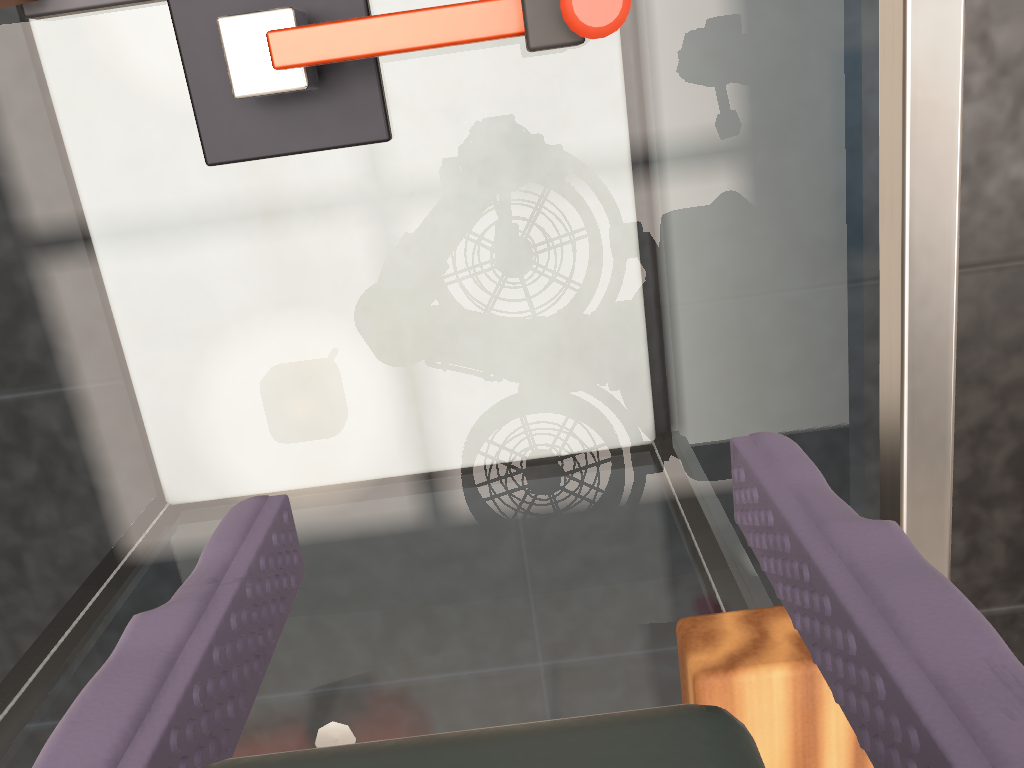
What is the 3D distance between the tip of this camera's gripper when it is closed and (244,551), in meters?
0.049

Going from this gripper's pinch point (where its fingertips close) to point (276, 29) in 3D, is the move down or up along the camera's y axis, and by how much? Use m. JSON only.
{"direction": "up", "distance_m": 0.171}

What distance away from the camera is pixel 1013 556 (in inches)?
58.77

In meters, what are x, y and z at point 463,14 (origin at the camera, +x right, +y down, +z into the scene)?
(-0.020, -0.154, 0.374)

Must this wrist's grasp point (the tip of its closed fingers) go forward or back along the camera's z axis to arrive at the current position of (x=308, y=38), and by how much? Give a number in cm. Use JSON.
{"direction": "forward", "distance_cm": 20.9}

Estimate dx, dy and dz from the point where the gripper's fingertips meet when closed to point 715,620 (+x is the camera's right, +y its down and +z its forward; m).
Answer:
(0.116, 0.112, 0.345)

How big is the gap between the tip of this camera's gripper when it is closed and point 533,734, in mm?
120

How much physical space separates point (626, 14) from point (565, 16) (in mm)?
24

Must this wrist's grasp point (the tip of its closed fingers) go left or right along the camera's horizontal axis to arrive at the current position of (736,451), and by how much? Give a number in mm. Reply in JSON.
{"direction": "right", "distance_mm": 39}

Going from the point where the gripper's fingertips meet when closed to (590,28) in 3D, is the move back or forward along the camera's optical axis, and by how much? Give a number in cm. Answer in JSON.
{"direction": "forward", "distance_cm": 18.9}

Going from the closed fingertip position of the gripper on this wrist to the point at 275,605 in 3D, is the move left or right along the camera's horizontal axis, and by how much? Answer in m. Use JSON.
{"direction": "left", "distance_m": 0.039}

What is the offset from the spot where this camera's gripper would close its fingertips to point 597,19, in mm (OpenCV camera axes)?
(33, -166, 187)

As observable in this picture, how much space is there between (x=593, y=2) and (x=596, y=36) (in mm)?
13

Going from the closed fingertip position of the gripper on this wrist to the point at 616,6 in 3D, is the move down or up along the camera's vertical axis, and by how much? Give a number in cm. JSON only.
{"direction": "up", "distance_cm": 17.1}

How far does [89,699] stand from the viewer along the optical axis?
110 millimetres

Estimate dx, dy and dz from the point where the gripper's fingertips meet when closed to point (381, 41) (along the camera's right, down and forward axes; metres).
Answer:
(-0.055, -0.166, 0.210)

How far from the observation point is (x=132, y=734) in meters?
0.103

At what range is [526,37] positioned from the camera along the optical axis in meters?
0.367

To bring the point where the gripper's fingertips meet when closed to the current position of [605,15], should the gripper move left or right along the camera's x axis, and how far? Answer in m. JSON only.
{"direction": "right", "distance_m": 0.037}

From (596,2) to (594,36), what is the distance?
13 mm
